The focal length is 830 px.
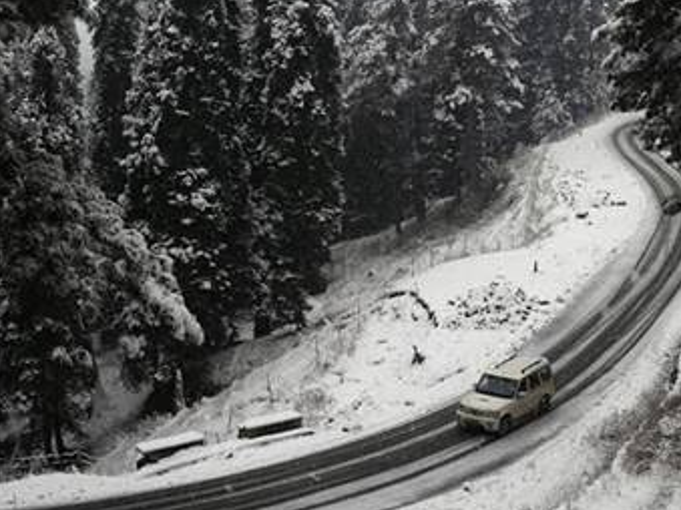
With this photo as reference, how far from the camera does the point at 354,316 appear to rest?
113 ft

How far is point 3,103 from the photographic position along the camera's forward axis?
848 centimetres

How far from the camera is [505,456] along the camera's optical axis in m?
22.2

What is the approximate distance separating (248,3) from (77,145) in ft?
44.1

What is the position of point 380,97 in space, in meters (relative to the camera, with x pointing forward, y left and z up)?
(51.80, -2.62, 9.73)

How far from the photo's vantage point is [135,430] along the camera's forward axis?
3680cm

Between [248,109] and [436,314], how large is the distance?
678 inches

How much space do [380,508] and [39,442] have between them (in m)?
23.1

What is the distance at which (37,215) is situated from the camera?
8553 mm

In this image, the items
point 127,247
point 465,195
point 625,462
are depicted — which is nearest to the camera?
point 127,247

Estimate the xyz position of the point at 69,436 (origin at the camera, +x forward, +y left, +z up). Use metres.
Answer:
(43.41, 12.97, -8.94)

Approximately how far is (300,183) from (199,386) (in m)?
11.5

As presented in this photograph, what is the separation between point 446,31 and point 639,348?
27788mm

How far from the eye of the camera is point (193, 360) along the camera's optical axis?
36498 mm

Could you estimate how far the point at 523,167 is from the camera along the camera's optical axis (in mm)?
53290

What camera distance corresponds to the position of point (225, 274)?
35913mm

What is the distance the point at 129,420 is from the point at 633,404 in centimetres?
2650

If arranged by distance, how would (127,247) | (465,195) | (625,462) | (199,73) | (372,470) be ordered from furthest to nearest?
(465,195), (199,73), (372,470), (625,462), (127,247)

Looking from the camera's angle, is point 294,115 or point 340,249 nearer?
point 294,115

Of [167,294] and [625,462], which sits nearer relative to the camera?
[167,294]

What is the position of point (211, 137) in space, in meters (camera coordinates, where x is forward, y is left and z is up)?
(35.67, 5.09, 4.82)

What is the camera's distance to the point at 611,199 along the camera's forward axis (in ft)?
133

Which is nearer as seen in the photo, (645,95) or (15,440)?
(645,95)
